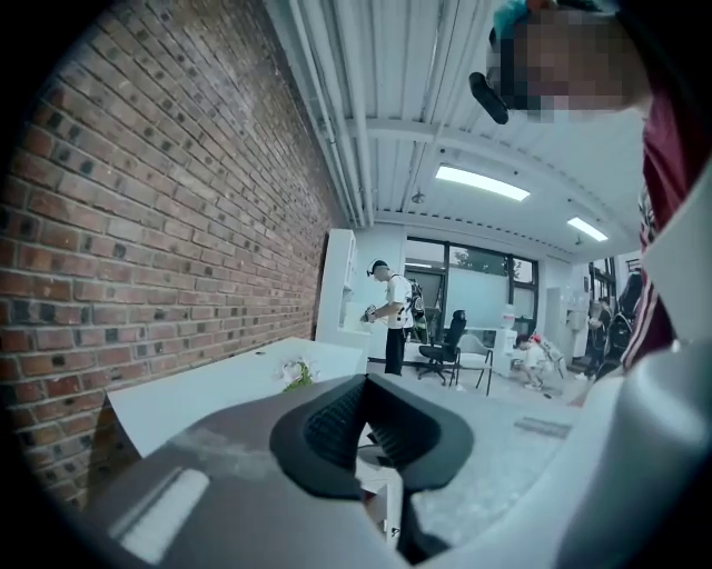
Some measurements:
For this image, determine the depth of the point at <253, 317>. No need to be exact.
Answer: 0.85 metres.
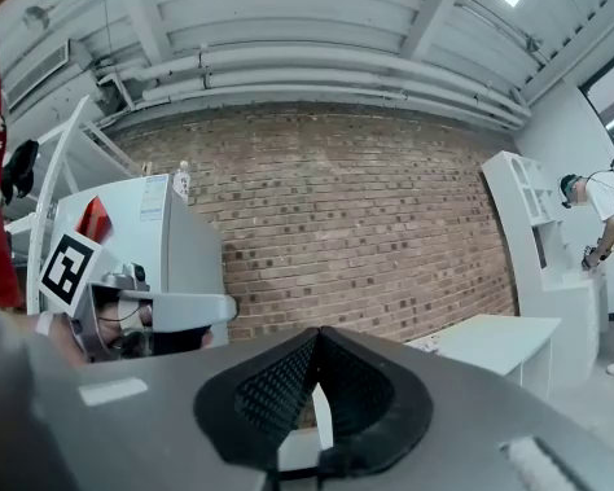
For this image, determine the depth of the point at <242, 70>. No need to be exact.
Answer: 0.97 metres.
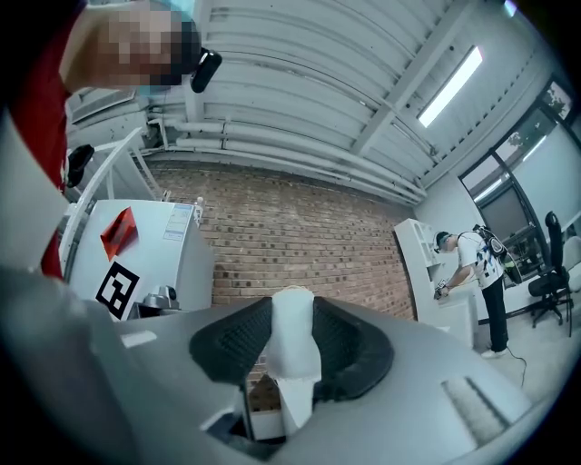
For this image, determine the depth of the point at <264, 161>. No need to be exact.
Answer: 1.42 metres.
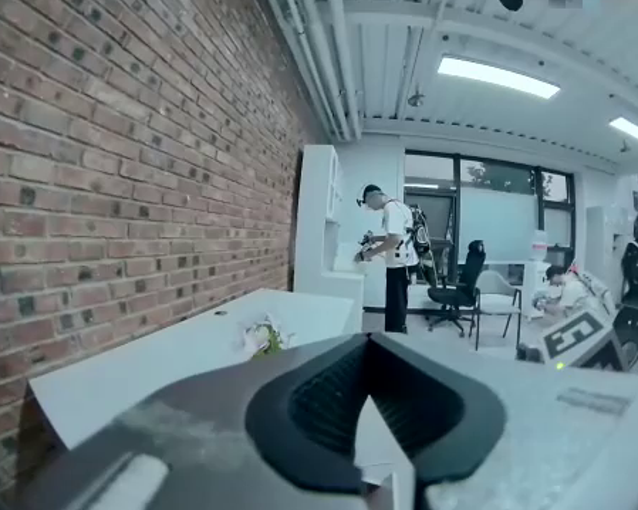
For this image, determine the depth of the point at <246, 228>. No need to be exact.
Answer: 1.20 metres.
